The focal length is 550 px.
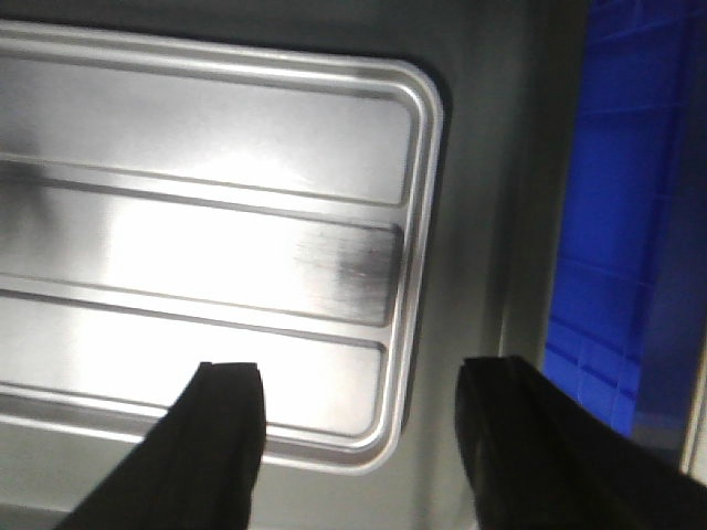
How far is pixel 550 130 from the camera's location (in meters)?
0.176

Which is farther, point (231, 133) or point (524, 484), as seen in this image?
point (231, 133)

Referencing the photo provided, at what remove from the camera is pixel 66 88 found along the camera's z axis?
193 mm

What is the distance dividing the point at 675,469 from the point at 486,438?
25mm

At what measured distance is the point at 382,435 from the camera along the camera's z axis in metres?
0.202

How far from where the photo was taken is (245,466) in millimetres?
89

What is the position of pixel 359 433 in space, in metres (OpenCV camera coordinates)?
(0.003, 0.069, 0.204)

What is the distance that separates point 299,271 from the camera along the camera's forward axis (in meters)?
0.199

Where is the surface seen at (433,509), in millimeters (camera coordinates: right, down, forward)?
(30, 98, 205)

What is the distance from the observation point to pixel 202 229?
0.195 m

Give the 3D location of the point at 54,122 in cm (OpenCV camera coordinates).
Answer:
(-10.5, -4.4, 19.5)

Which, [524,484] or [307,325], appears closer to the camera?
[524,484]

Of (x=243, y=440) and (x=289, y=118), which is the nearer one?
(x=243, y=440)

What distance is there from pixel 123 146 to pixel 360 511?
15.9 centimetres

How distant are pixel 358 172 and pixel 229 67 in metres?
0.056

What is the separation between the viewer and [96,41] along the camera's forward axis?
0.621 ft

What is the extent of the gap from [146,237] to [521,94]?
0.139 metres

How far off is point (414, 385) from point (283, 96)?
113 millimetres

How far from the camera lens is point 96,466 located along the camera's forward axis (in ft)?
0.685

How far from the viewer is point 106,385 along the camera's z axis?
0.211 metres

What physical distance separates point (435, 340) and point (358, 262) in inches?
1.57
